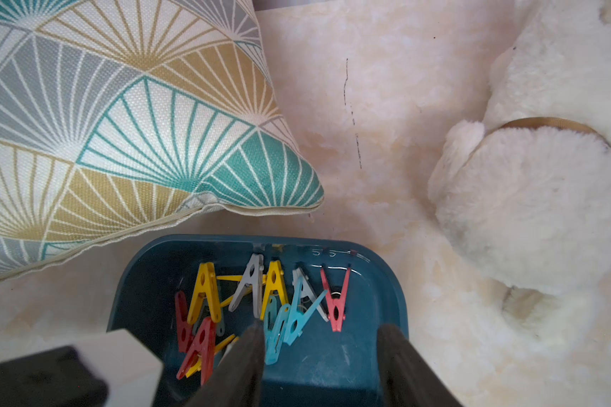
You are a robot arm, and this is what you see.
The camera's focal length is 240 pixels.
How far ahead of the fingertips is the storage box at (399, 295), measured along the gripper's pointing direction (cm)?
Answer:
7.2 cm
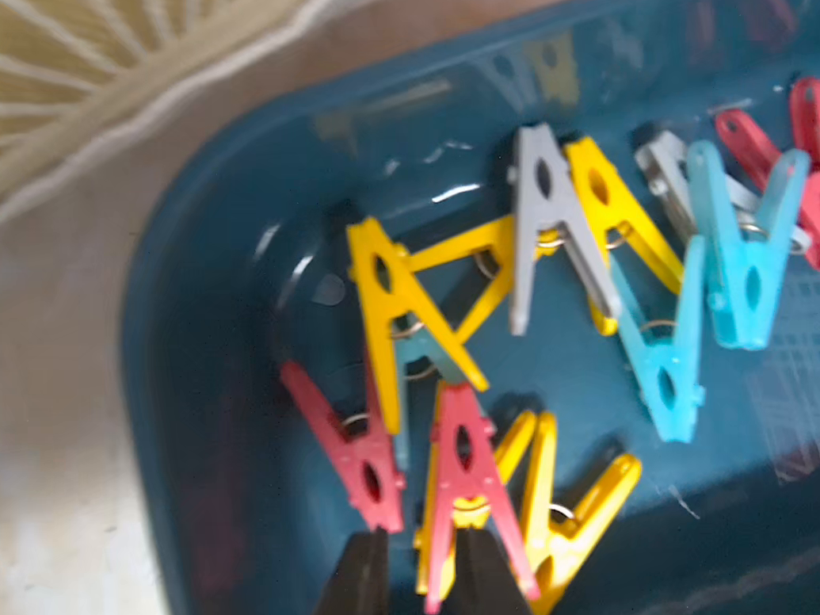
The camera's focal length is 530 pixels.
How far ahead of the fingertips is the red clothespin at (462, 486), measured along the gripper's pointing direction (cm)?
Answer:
4.0 cm
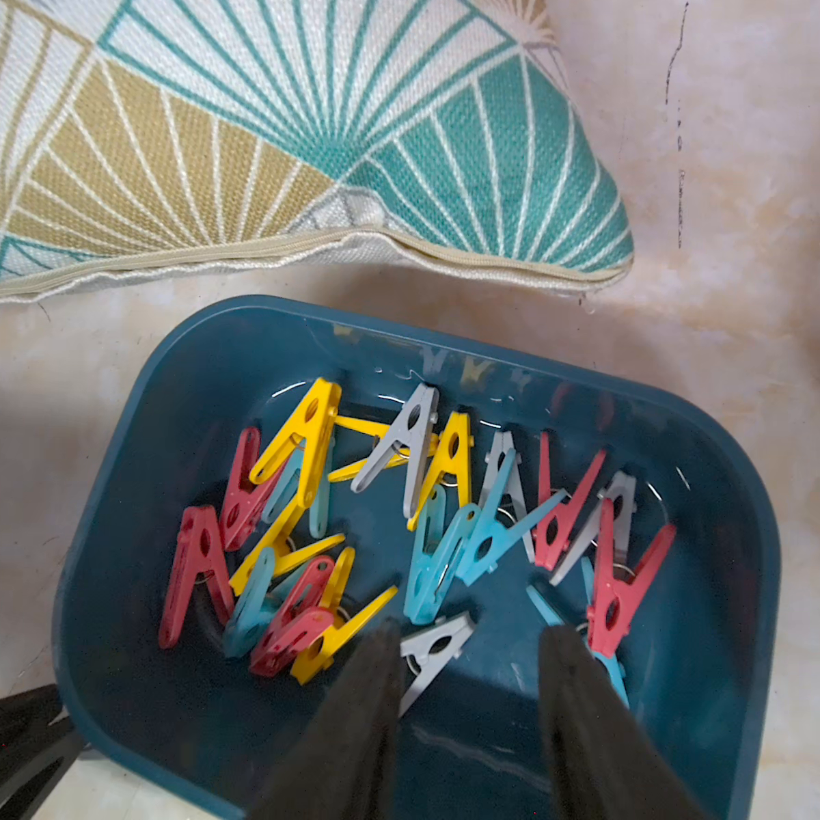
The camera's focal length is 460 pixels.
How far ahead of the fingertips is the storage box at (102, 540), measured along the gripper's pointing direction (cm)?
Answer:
7.9 cm
